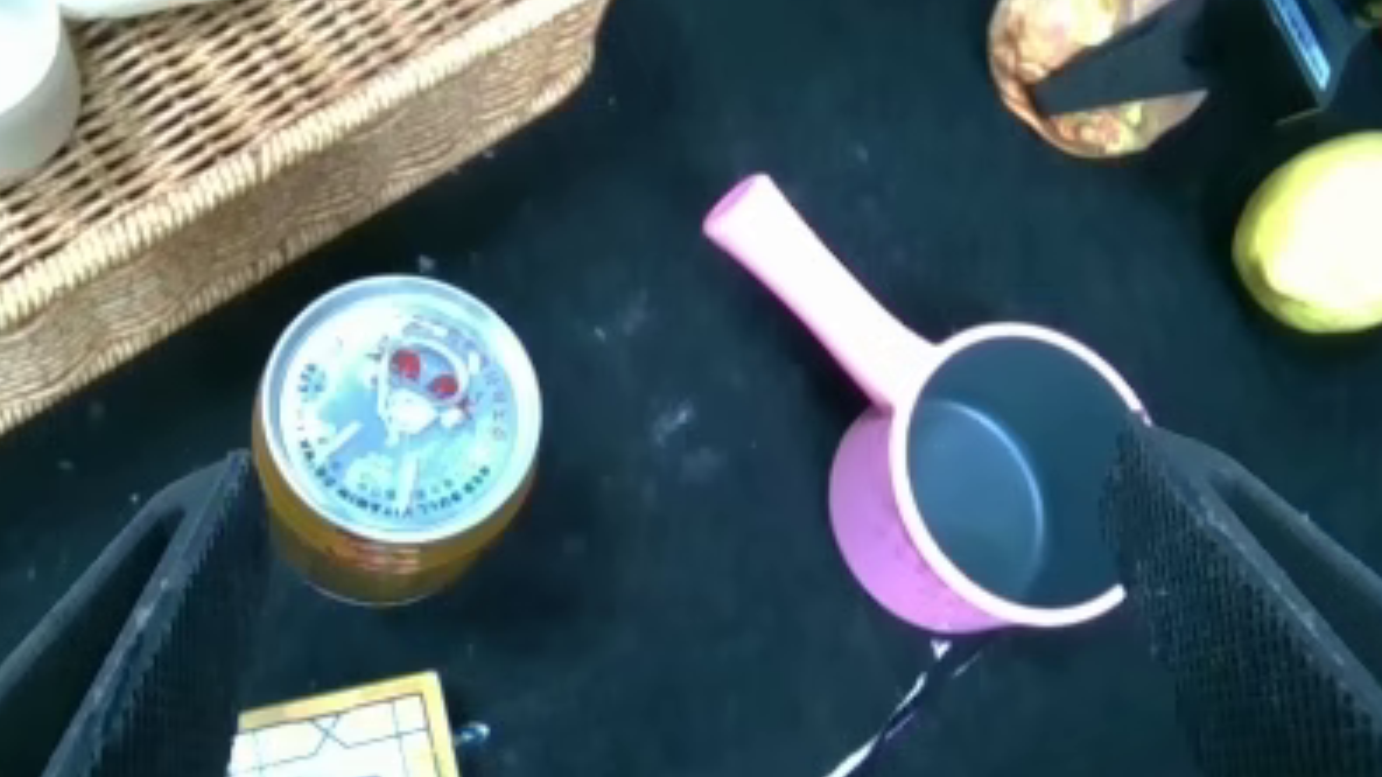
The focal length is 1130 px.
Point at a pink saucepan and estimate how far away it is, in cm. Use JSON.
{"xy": [977, 453], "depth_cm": 36.7}
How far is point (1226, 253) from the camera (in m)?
0.417
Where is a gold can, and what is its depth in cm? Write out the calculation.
Position in the image: (400, 411)
Opposite edges: (253, 441), (537, 441)
Span in pixels = 537 - 253 = 284 px
Physical span ≈ 6.0 cm
Depth = focal length · physical span / span in pixels = 1130 · 6.0 / 284 = 23.9 cm
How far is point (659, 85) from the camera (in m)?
0.371
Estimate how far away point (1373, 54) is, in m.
0.459
